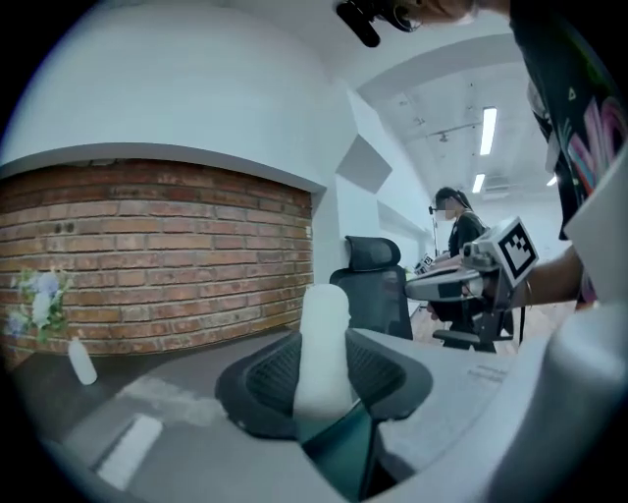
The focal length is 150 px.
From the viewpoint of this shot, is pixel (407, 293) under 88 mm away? No
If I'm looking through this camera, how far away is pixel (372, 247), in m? Around 0.665 m
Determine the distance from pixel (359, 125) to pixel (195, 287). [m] Around 0.981 m
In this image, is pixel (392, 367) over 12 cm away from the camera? No
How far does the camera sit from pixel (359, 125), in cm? Around 56.5 cm
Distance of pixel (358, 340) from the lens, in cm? Around 8.4 cm
